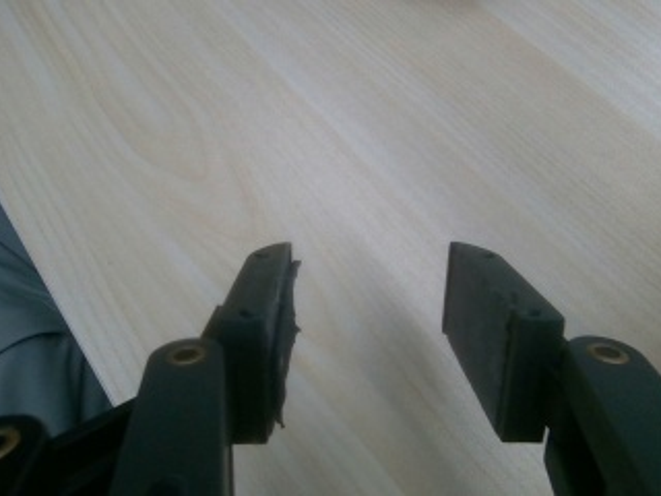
1. Along the viewing direction, how far away is the surface at (571, 416) in mm? Leave out the unit.
65
2. What depth does the camera see the surface at (131, 137) at in mm? Leave out the unit.
174
3. Straight-line distance, the surface at (236, 71) to the surface at (158, 83) in mm? Leave out the unit.
33
4. How far would I have to move to get from the surface at (106, 40) to the surface at (571, 416) in a straight line in mm? Leave out the unit.
218
5. Which has the larger distance to the camera, the surface at (158, 83) or the surface at (67, 288)?
surface at (158, 83)
